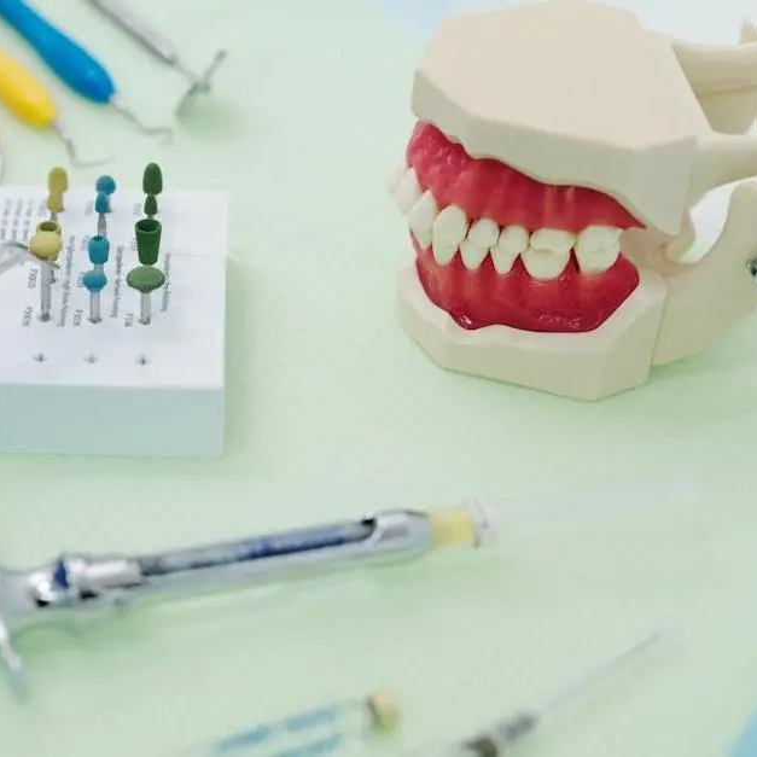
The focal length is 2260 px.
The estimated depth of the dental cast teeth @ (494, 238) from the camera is 52.0 centimeters.
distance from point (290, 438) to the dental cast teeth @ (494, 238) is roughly 6.6 centimeters
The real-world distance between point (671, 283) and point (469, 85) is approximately 7.1 centimeters.
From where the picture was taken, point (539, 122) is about 49.6 centimeters away.
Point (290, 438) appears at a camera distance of 52.8 centimeters.
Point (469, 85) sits 50.6 centimeters from the camera.
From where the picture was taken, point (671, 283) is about 52.9 centimeters away.
